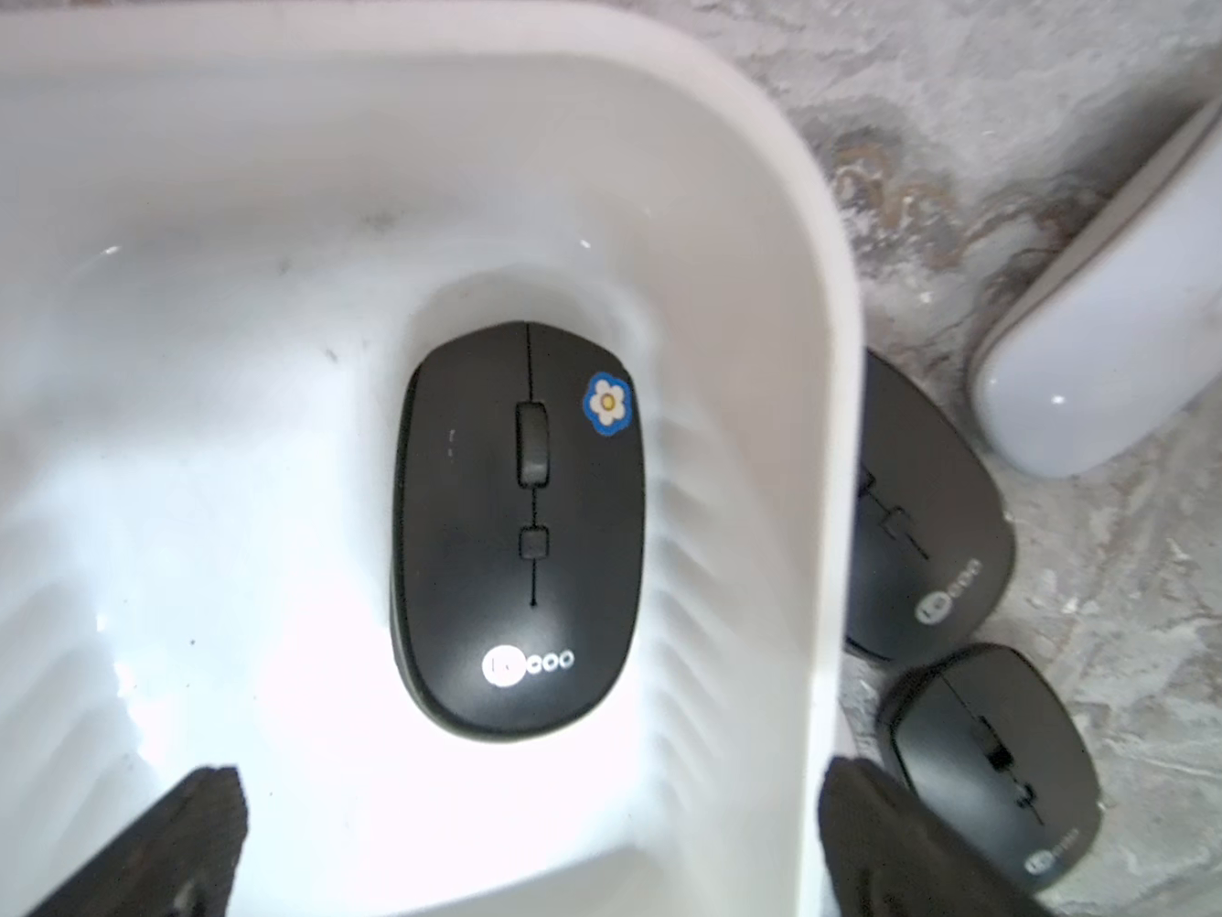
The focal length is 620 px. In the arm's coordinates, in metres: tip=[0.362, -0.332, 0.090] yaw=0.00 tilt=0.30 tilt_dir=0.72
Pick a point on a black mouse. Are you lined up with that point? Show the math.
Black mouse: at (519, 474)
Spot straight below the gripper: (487, 635)
Error right in the picture ≈ 0.008 m
Error up in the picture ≈ 0.032 m
Picture right, in the arm's axes = (cos(yaw), sin(yaw)) = (cos(0.00), sin(0.00)) = (1.000, 0.000)
Picture up, in the arm's axes = (-sin(yaw), cos(yaw)) = (0.000, 1.000)
Move = error right × picture right + error up × picture up = 0.008 × (1.000, 0.000) + 0.032 × (0.000, 1.000) = (0.008, 0.032) m
Target = tip + move = (0.362, -0.332) + (0.008, 0.032) = (0.370, -0.300) m
Length of the move = √(0.008² + 0.032²) = 0.033 m
Lined up (within 0.02 m)? 0.033 ≥ 0.02, so no
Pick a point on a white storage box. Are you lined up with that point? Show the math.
White storage box: at (73, 264)
Spot straight below the gripper: (487, 635)
Error right in the picture ≈ -0.077 m
Error up in the picture ≈ 0.073 m
Picture right, in the arm's axes = (cos(yaw), sin(yaw)) = (cos(0.00), sin(0.00)) = (1.000, 0.000)
Picture up, in the arm's axes = (-sin(yaw), cos(yaw)) = (0.000, 1.000)
Move = error right × picture right + error up × picture up = -0.077 × (1.000, 0.000) + 0.073 × (0.000, 1.000) = (-0.077, 0.073) m
Target = tip + move = (0.362, -0.332) + (-0.077, 0.073) = (0.285, -0.259) m
Length of the move = √((-0.077)² + 0.073²) = 0.106 m
Lined up (within 0.02 m)? 0.106 ≥ 0.02, so no
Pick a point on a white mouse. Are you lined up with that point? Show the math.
White mouse: at (1177, 272)
Spot straight below the gripper: (487, 635)
Error right in the picture ≈ 0.176 m
Error up in the picture ≈ 0.069 m
Picture right, in the arm's axes = (cos(yaw), sin(yaw)) = (cos(0.00), sin(0.00)) = (1.000, 0.000)
Picture up, in the arm's axes = (-sin(yaw), cos(yaw)) = (0.000, 1.000)
Move = error right × picture right + error up × picture up = 0.176 × (1.000, 0.000) + 0.069 × (0.000, 1.000) = (0.176, 0.069) m
Target = tip + move = (0.362, -0.332) + (0.176, 0.069) = (0.538, -0.263) m
Length of the move = √(0.176² + 0.069²) = 0.189 m
Lined up (within 0.02 m)? 0.189 ≥ 0.02, so no
